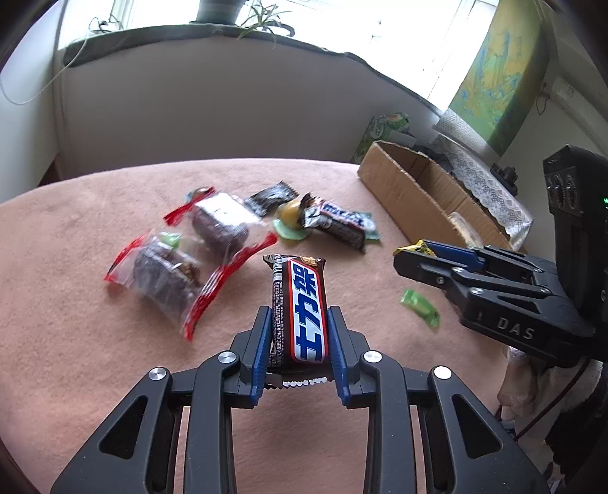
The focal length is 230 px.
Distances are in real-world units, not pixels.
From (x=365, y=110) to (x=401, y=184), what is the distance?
2.295 feet

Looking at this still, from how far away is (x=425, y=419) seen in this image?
0.058 meters

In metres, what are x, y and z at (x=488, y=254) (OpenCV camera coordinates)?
(0.146, 0.001, 0.138)

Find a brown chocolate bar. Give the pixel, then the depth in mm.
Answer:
[299, 308], 112 mm

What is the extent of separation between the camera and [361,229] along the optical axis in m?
0.225

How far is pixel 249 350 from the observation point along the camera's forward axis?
82 mm

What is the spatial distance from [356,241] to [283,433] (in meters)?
0.179

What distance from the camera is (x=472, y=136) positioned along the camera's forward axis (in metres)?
1.073

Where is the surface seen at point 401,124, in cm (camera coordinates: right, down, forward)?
(40.4, -50.9, 76.3)

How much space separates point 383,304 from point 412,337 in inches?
1.62

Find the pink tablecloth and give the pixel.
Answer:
(76,342)

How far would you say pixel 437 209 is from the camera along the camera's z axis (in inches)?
8.59

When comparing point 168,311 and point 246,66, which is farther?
point 246,66

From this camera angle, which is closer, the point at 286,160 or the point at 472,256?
the point at 472,256

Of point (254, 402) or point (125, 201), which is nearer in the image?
point (254, 402)

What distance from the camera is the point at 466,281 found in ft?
0.340

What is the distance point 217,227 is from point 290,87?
65.0cm

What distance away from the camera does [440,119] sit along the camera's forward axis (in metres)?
0.878

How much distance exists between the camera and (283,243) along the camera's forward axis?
0.206m
